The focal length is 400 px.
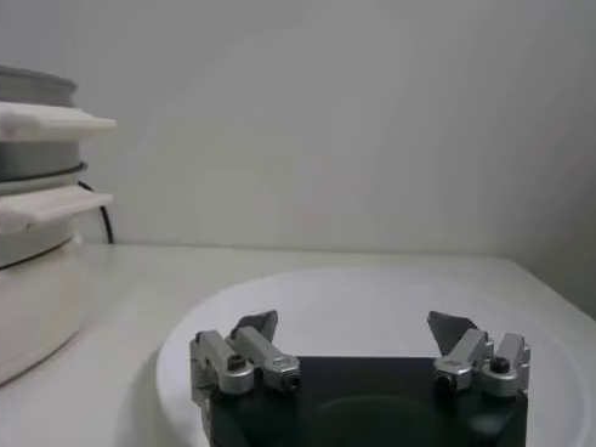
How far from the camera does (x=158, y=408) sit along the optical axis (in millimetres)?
280

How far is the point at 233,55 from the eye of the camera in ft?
1.885

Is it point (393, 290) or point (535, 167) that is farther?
point (535, 167)

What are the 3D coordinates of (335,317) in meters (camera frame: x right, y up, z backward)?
(0.038, -0.094, -0.396)

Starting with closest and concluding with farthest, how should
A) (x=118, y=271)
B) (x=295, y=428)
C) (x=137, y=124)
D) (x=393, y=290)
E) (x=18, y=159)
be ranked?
1. (x=295, y=428)
2. (x=18, y=159)
3. (x=393, y=290)
4. (x=118, y=271)
5. (x=137, y=124)

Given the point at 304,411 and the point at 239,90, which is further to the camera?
the point at 239,90

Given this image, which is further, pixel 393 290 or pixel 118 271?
pixel 118 271

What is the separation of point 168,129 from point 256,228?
0.643 feet

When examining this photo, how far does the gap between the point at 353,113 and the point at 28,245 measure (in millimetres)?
427

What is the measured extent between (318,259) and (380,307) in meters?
0.193

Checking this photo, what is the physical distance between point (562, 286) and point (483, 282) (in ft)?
0.801

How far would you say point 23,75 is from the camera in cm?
30.3

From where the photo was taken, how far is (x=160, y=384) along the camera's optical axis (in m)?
0.264

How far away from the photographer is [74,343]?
0.363 metres

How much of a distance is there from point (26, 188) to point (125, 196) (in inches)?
13.45

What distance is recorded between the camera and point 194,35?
574 millimetres

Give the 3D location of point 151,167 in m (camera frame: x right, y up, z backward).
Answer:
(-0.219, 0.085, -0.621)

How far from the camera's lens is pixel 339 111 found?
0.582m

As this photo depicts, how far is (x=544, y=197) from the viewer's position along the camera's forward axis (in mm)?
601

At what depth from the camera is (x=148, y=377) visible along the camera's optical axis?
1.032 feet

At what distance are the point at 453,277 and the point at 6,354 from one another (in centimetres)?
47.9

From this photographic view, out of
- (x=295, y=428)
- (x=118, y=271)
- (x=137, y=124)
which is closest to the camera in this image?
(x=295, y=428)

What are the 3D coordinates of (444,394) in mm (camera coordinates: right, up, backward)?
(52, -61, -137)
